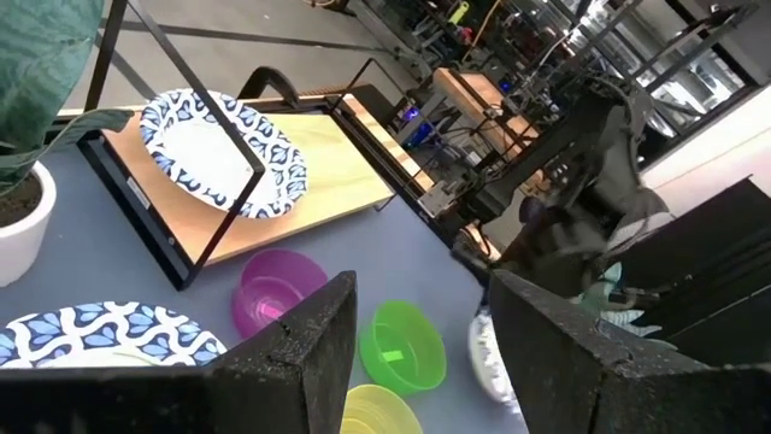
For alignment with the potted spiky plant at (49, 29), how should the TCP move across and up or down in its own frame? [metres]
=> left: 0.217 m / up: 0.084 m
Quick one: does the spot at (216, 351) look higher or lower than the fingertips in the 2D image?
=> lower
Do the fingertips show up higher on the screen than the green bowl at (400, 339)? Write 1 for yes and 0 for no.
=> 1
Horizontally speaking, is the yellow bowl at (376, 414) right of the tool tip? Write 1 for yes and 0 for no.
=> 0
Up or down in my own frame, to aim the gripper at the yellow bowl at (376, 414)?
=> down
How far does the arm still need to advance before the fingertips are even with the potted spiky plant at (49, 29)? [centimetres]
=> 16.4 cm
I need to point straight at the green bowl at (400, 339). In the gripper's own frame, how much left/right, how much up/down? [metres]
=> right: 0.004 m / down: 0.277 m
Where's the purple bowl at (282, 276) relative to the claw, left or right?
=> left
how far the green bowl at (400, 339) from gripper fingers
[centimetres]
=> 44.5 cm
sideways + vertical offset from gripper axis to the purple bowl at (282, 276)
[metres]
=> left: 0.137 m / down: 0.163 m
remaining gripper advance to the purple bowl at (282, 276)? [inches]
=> 12.3 in
